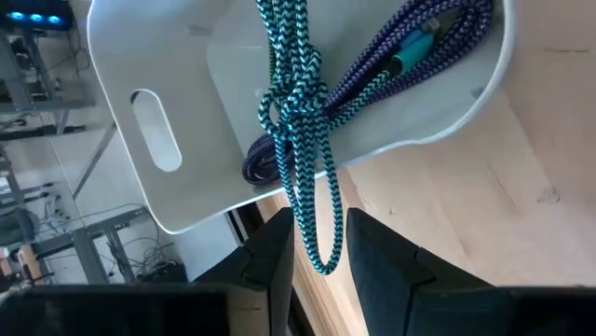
Comparing the white bin at (177, 84) and pixel (445, 196), the more distant object is the white bin at (177, 84).
Between pixel (16, 198) and pixel (294, 137), the one that comes first in depth is pixel (294, 137).
Along the camera's viewing axis, pixel (507, 73) is 5 in out.
Pixel (34, 91) sits 109 in from the camera.
The camera depth at pixel (549, 199) is 5 in.
